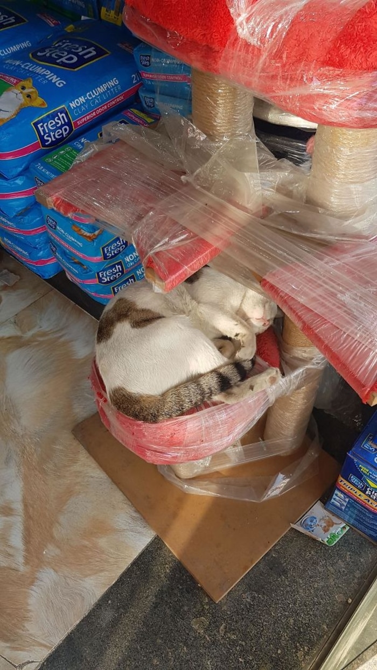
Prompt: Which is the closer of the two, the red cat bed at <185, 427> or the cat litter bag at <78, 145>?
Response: red cat bed

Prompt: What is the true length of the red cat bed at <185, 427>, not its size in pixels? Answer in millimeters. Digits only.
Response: 354

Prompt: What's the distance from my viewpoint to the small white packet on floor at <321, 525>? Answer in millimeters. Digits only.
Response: 1329

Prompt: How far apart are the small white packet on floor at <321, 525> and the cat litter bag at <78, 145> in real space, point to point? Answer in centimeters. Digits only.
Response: 99.8

